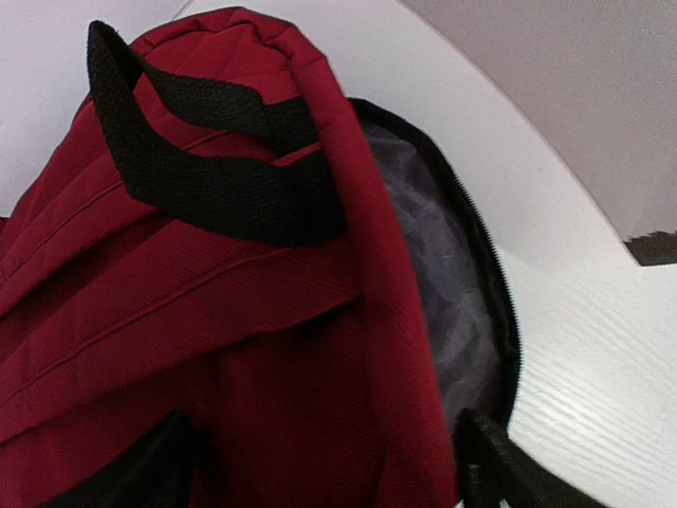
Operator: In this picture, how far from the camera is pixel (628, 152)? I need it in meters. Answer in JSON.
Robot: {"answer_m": 0.168}
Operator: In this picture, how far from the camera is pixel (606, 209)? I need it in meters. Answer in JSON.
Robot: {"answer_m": 0.167}
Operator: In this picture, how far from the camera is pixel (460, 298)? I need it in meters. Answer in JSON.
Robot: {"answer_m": 0.175}
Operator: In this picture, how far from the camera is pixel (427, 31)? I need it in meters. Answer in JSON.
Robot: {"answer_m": 0.232}
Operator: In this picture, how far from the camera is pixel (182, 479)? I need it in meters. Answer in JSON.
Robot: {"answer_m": 0.080}
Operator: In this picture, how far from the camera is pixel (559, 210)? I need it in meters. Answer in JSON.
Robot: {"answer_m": 0.177}
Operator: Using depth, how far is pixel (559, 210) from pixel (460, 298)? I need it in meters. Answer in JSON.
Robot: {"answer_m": 0.080}
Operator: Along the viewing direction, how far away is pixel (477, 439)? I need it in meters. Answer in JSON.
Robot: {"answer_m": 0.078}
